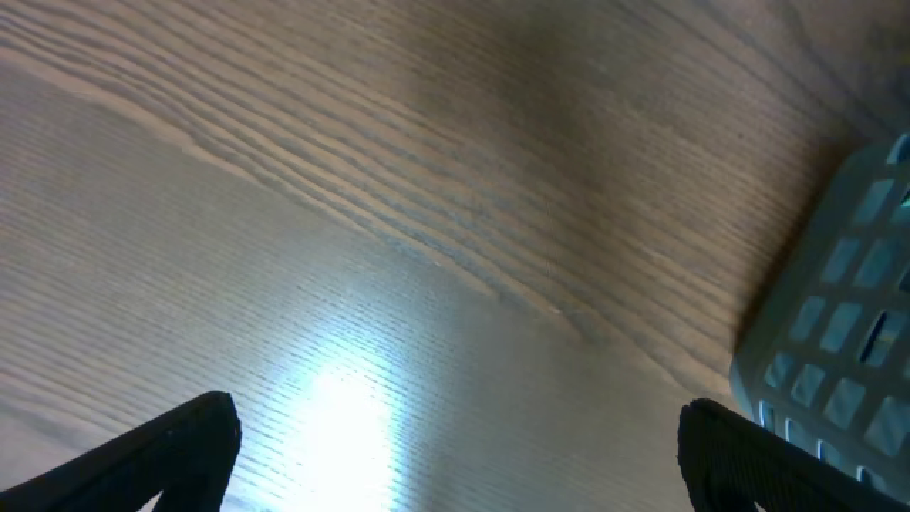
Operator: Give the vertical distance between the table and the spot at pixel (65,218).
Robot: About 0.0 cm
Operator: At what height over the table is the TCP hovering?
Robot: About 19.4 cm
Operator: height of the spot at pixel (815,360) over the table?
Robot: About 7.0 cm
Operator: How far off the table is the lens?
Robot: About 28.5 cm
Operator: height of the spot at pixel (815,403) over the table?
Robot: About 8.2 cm
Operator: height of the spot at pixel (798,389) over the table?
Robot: About 6.8 cm
